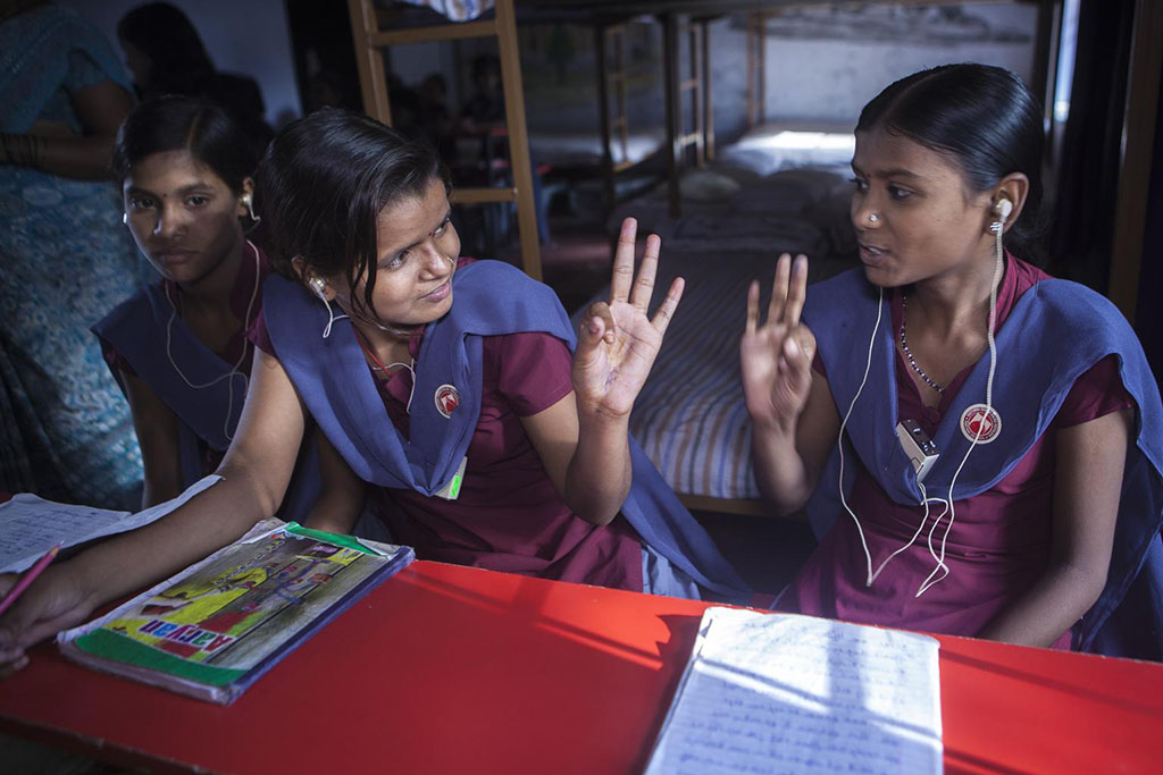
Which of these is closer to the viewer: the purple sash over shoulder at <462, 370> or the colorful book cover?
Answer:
colorful book cover
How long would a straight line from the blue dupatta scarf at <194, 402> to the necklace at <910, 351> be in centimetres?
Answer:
78.2
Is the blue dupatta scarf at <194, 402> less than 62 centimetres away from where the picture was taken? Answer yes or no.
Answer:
no
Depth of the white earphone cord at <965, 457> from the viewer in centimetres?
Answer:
99.4
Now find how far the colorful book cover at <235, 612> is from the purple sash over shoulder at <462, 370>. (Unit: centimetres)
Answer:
31.7
